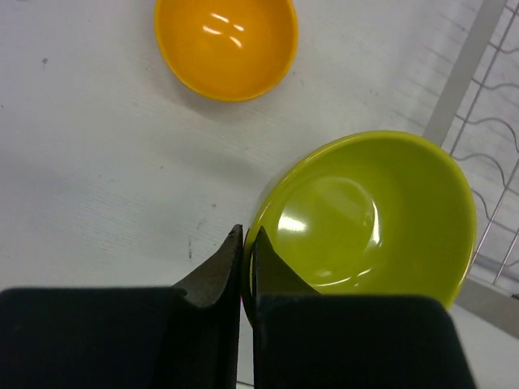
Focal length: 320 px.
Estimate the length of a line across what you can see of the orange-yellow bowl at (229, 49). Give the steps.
True size: about 10.5 cm
Opposite edges: (160, 50), (296, 50)
Apparent size = 296 - 160 = 136 px
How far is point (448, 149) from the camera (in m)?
0.310
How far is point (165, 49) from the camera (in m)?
0.232
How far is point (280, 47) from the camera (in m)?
0.267
